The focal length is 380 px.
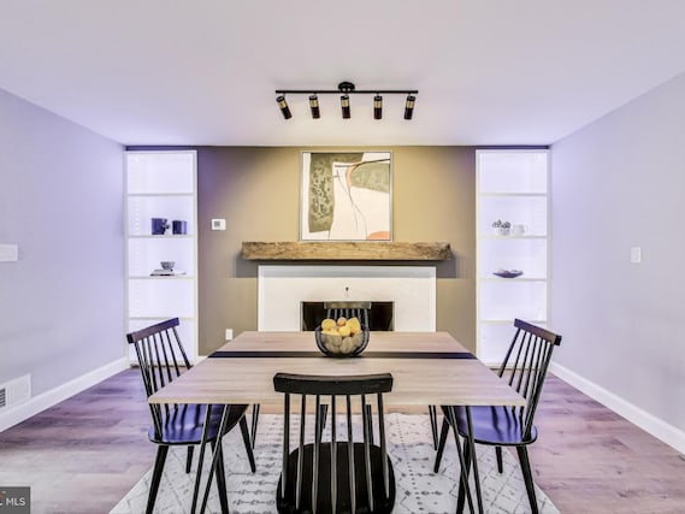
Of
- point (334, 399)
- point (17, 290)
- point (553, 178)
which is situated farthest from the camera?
point (553, 178)

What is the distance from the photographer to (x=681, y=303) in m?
2.43

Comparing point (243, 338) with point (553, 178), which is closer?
point (243, 338)

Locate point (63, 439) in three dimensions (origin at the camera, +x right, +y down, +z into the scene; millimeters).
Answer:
(-1837, 1203, 2436)

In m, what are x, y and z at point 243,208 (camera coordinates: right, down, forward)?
(-1.05, -0.51, 3.99)

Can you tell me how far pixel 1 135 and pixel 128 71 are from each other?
1087 mm

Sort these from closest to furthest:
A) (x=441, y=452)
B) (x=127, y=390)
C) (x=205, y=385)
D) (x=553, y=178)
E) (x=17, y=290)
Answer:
(x=205, y=385), (x=441, y=452), (x=17, y=290), (x=127, y=390), (x=553, y=178)

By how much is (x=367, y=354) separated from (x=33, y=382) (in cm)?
263

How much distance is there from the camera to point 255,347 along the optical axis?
2118 mm

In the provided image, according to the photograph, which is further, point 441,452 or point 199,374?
point 441,452

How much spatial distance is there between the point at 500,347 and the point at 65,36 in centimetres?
436

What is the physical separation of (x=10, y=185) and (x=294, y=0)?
2.41 metres

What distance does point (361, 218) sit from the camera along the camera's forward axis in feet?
13.0

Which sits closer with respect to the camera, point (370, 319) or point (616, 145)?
point (616, 145)

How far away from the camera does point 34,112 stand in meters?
2.81

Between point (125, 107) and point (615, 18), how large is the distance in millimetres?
3157

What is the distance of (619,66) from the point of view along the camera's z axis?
2319 mm

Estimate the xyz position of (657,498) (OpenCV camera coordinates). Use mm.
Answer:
(1587, 1219, 1950)

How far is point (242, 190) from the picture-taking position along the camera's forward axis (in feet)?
13.1

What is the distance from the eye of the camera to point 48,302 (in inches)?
116

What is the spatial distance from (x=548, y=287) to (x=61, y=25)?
14.4ft

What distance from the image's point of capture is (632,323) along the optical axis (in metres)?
2.85

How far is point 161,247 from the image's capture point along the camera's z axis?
414cm
